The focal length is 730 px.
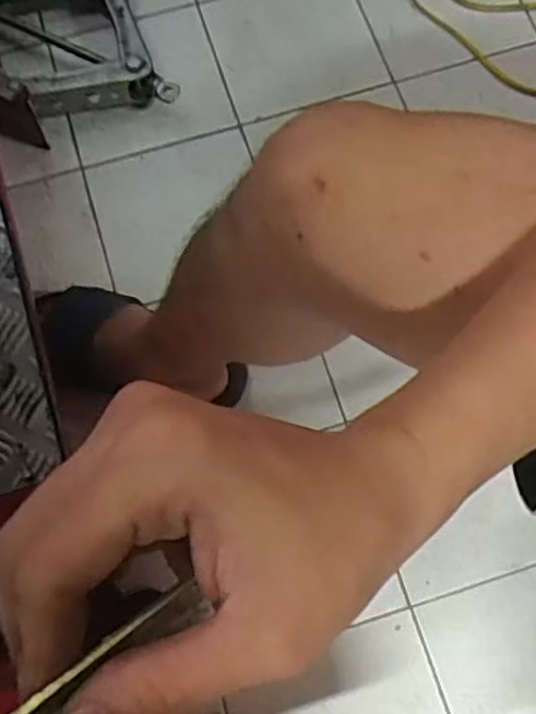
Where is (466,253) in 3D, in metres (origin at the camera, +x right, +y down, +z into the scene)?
(0.082, -0.042, 0.303)

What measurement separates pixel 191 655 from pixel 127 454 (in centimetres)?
5.3

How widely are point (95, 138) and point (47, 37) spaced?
138mm

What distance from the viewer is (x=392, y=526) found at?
0.200m

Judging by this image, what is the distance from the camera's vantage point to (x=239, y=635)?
17.9 cm

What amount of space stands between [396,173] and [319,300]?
71 millimetres

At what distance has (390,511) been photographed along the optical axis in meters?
0.201

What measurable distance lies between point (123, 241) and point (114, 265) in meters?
0.032

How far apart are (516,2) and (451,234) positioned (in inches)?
31.38

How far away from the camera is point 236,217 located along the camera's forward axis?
384 millimetres

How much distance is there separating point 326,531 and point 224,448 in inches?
1.36

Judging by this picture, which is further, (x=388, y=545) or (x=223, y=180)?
(x=223, y=180)

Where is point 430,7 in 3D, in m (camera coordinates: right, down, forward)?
(0.207, -0.440, 0.955)

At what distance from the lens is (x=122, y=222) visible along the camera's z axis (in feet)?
2.827

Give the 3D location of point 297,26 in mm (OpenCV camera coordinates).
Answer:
(39, -414, 959)

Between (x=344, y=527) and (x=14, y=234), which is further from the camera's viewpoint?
(x=14, y=234)

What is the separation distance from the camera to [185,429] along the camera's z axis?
7.14 inches

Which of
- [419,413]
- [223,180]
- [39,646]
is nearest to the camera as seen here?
[39,646]

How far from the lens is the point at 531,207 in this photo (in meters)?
0.304

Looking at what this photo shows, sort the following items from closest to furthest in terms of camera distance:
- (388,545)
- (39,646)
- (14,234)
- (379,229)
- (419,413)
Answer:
(39,646)
(388,545)
(419,413)
(379,229)
(14,234)

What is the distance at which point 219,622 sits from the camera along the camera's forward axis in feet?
0.598

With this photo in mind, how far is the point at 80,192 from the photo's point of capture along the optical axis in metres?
0.870

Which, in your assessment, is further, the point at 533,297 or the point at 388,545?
the point at 533,297
